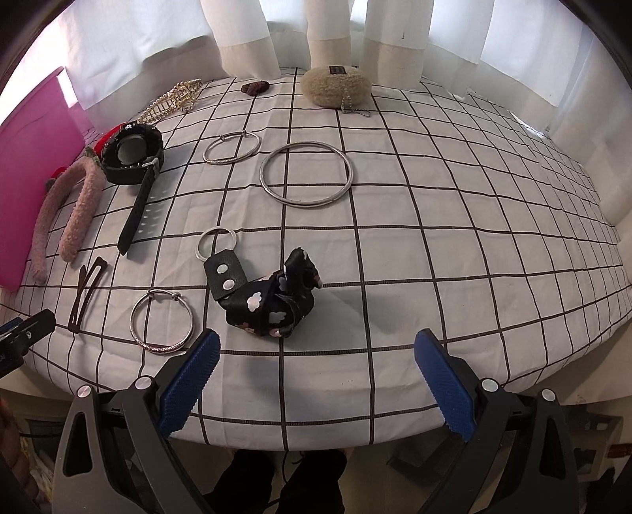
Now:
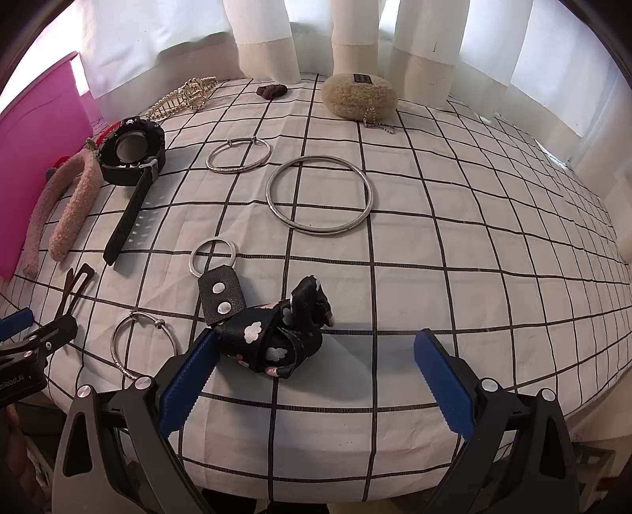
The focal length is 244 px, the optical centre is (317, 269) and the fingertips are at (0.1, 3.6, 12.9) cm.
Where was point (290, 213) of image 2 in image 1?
[282, 192]
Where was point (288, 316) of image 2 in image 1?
[284, 283]
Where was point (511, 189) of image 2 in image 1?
[483, 157]
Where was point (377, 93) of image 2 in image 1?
[351, 82]
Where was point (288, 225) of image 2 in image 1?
[281, 201]
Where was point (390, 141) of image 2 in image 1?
[366, 123]
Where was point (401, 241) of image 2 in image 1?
[380, 207]
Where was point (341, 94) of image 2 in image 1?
[318, 85]
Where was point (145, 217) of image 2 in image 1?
[152, 209]
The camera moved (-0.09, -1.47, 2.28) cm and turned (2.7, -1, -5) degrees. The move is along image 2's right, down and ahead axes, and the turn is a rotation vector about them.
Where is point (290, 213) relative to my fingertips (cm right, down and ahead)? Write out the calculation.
In image 1: (282, 192)
Lens distortion: too large to triangulate
Estimated depth ≈ 14.8 cm
Right of the camera = (x − centre x) × depth / focal length = (290 − 317) × 14.8 / 244 = -1.6 cm
Down from the camera = (y − centre y) × depth / focal length = (213 − 269) × 14.8 / 244 = -3.4 cm
From the fingertips = (right, down, depth) − fingertips = (-1.6, -3.4, 14.8) − (0.1, 3.6, 12.9) = (-1.7, -7.0, 1.9) cm
Is that point where the fingertips would close? no
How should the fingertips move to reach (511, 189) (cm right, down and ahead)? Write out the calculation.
In image 1: (483, 157)
Lens distortion: too large to triangulate
Estimated depth ≈ 17.2 cm
Right of the camera ≈ 19.0 cm
Down from the camera ≈ -7.9 cm
From the fingertips = (right, down, depth) − fingertips = (19.0, -7.9, 17.2) − (0.1, 3.6, 12.9) = (18.9, -11.5, 4.3) cm
Is that point where the fingertips would close? no
